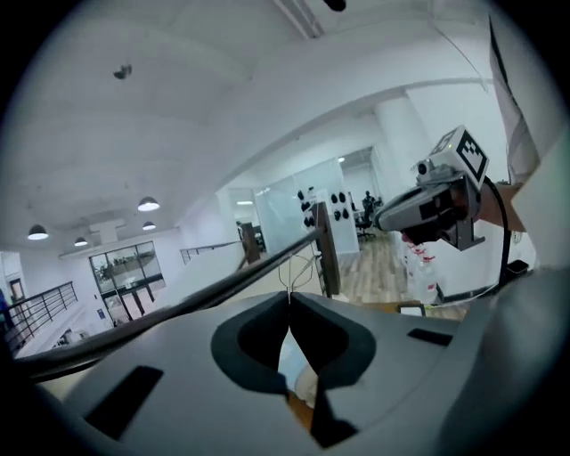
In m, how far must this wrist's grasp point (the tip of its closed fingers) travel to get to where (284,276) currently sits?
0.58

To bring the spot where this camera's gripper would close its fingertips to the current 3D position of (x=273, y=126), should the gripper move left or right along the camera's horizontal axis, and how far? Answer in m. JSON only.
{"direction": "left", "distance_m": 0.175}

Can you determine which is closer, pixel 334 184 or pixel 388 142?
pixel 388 142

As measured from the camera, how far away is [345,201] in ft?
9.98

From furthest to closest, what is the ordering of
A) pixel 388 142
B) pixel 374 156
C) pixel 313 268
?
1. pixel 374 156
2. pixel 388 142
3. pixel 313 268

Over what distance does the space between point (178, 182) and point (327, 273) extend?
16.267 feet

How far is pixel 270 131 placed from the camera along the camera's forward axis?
151.3 cm

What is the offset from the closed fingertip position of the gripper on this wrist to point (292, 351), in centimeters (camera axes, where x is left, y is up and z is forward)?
(-1.1, -37.1, 24.7)

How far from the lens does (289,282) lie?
2.194ft

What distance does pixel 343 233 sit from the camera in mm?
3217

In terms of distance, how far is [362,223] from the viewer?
12.837ft

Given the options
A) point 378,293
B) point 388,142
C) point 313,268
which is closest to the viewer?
point 313,268

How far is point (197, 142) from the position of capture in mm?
2596

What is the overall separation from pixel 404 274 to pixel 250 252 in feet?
8.40

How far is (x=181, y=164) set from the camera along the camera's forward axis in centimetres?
306.2

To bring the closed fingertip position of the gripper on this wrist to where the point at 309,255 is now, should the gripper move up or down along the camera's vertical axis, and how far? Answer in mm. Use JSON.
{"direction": "down", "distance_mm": 147}

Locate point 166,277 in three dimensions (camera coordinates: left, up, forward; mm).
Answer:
(5441, -2309, 4616)

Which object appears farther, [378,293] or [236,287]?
[378,293]

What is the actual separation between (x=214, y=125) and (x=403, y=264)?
14.297 feet

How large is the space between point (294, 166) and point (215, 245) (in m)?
3.06

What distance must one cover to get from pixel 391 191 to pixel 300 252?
8.732 feet

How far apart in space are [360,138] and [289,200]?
2.43 meters

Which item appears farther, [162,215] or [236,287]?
[162,215]

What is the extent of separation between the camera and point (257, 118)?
156.7 centimetres

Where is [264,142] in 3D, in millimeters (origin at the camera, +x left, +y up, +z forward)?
(304, 1109, 1602)

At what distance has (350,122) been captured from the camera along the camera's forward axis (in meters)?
2.46

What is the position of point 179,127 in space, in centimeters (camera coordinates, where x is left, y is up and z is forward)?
(223.6, 205.4, 196.1)
